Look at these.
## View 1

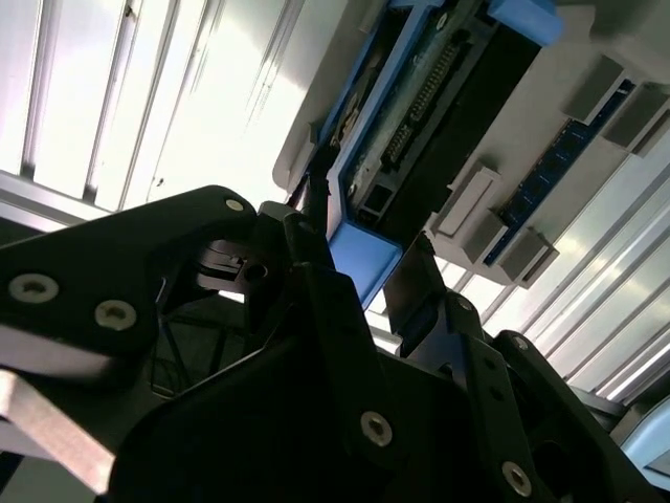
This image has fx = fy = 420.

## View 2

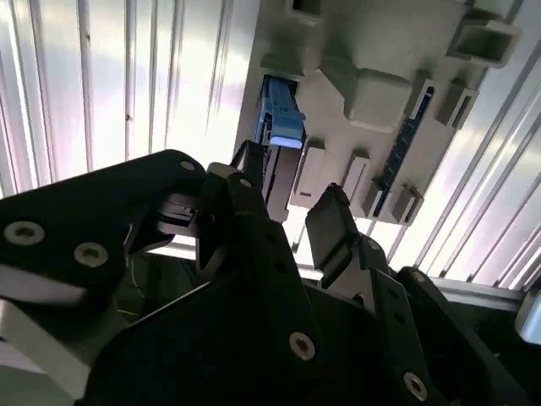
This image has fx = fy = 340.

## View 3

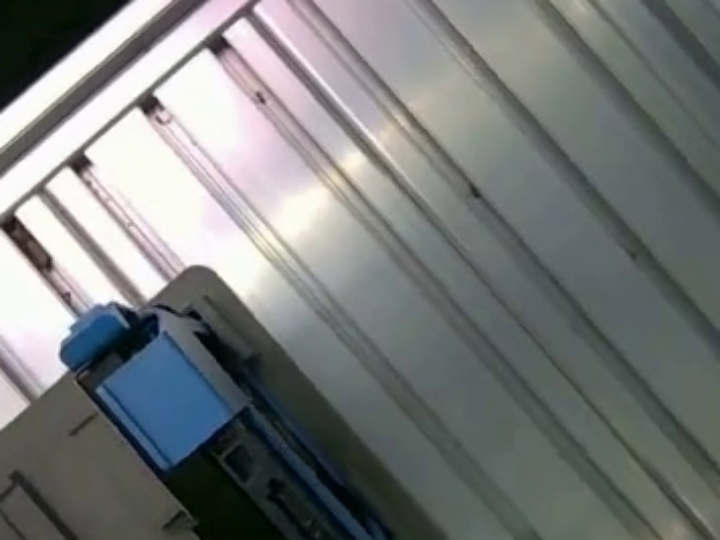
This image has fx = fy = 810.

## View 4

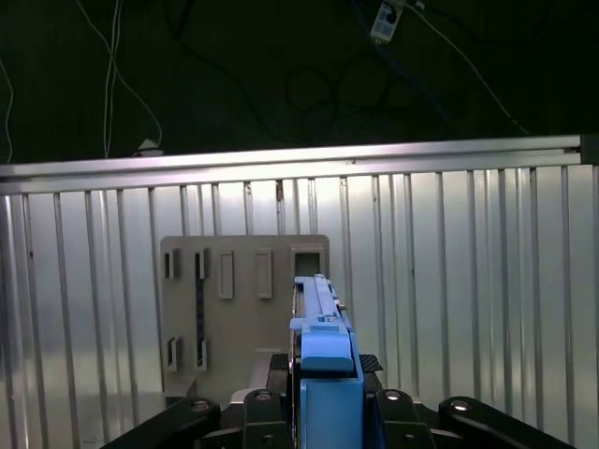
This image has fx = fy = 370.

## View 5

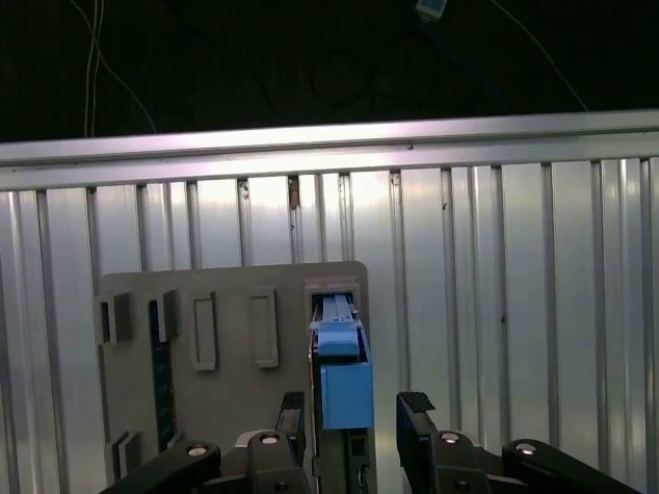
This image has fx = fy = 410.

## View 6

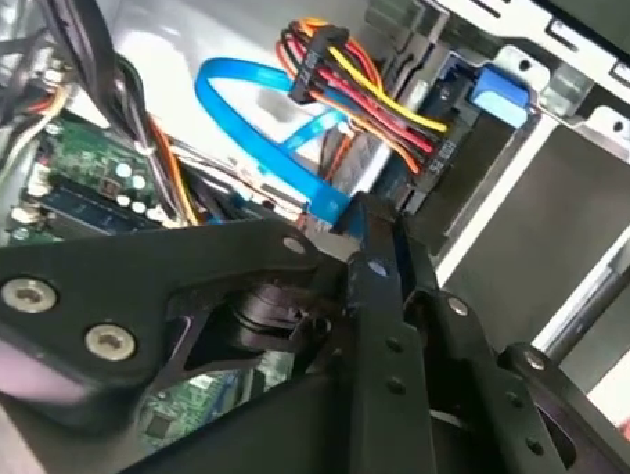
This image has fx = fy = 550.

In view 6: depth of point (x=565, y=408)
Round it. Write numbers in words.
Ten centimetres
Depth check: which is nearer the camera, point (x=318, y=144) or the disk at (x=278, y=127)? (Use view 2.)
The disk at (x=278, y=127)
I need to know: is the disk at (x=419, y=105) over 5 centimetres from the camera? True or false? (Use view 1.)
True
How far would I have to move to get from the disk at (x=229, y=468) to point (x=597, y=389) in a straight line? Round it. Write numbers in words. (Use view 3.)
Twenty-two centimetres
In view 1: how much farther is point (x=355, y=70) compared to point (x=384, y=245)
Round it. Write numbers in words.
Ten centimetres
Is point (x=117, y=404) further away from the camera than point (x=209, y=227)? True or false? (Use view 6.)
False
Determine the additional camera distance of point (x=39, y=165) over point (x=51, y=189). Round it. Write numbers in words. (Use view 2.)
Twenty-eight centimetres
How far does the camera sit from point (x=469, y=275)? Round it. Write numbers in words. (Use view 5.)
Thirty-three centimetres
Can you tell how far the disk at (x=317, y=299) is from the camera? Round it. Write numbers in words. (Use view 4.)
Nineteen centimetres
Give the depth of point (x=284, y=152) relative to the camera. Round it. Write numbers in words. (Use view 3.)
Thirty-six centimetres
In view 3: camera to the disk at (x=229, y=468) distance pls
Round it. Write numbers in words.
Nineteen centimetres
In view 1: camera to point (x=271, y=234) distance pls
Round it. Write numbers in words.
Eleven centimetres
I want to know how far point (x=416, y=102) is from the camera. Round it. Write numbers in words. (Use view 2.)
Twenty-nine centimetres
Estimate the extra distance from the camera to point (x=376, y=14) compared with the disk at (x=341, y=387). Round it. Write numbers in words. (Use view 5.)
Ninety-seven centimetres
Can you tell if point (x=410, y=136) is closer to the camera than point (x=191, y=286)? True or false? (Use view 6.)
False
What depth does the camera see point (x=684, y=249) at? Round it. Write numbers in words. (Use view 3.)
Thirty-seven centimetres
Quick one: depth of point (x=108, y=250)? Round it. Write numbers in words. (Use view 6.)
Nine centimetres
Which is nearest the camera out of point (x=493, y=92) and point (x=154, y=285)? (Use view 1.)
Point (x=154, y=285)
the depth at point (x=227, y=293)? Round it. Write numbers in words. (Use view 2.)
Eight centimetres
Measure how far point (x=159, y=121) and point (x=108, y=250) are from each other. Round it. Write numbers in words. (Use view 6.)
Twenty-six centimetres
